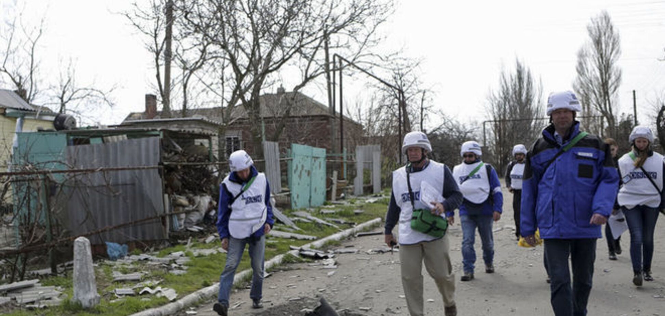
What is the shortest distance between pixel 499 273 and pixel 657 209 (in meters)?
2.28

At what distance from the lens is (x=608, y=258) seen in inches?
361

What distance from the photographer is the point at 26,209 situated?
999 cm

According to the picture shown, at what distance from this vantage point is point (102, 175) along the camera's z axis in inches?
451

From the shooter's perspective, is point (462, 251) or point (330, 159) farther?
point (330, 159)

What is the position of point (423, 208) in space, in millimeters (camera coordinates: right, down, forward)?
(851, 468, 5371)

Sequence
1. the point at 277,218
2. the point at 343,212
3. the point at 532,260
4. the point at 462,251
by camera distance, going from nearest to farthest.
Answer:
1. the point at 462,251
2. the point at 532,260
3. the point at 277,218
4. the point at 343,212

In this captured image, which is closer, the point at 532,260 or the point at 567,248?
the point at 567,248

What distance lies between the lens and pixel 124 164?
11.9 metres

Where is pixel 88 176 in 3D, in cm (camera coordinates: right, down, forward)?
(-480, 37, 1133)

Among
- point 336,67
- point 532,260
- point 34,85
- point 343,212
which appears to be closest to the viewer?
point 532,260

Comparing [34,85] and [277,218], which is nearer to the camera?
[277,218]

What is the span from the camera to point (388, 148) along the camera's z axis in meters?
38.2

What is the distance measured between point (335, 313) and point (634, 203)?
14.1 ft

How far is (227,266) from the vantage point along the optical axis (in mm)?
6590

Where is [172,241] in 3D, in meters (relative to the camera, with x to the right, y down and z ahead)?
(-3.35, 1.75, 12.02)

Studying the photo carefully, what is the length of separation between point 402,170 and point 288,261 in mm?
5305

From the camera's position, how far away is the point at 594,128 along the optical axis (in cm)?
4888

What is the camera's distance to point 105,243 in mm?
11508

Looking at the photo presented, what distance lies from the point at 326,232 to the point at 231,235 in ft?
24.5

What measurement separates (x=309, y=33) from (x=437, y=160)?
18059 mm

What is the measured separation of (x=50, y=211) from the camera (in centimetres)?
872

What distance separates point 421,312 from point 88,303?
12.4 ft
